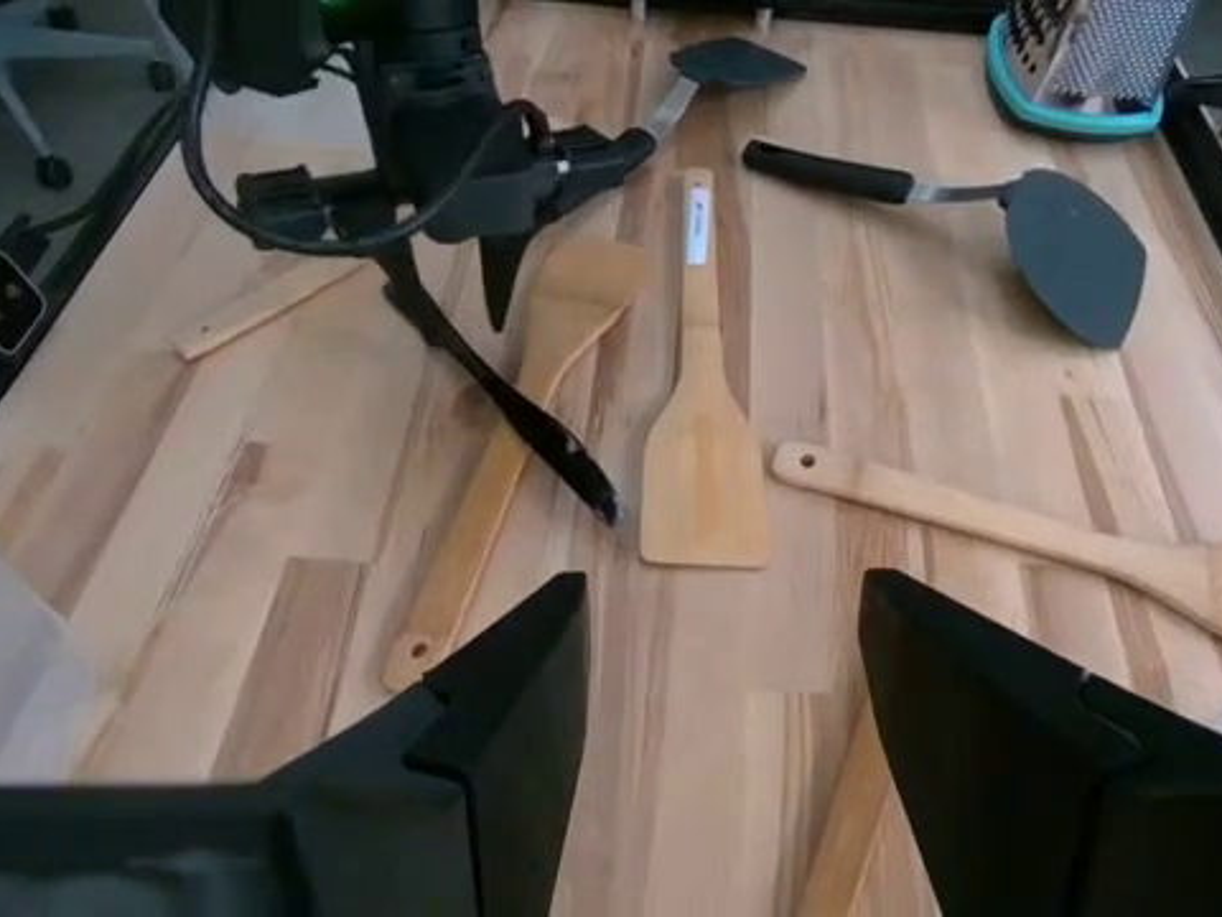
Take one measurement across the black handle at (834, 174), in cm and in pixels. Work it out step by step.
True size: about 11.6 cm
Edge pixels: (745, 155), (909, 191)
Apparent size = sqrt((909 - 745)^2 + (191 - 155)^2) = 168 px
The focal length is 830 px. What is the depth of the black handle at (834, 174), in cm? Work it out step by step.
Depth = focal length * true size / apparent size = 830 * 11.6 / 168 = 57.3 cm
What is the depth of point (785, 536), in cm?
41.5
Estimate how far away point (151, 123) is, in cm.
58.1
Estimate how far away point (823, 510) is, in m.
0.426
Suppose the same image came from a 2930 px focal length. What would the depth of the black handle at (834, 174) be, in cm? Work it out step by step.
Depth = focal length * true size / apparent size = 2930 * 11.6 / 168 = 202.3 cm
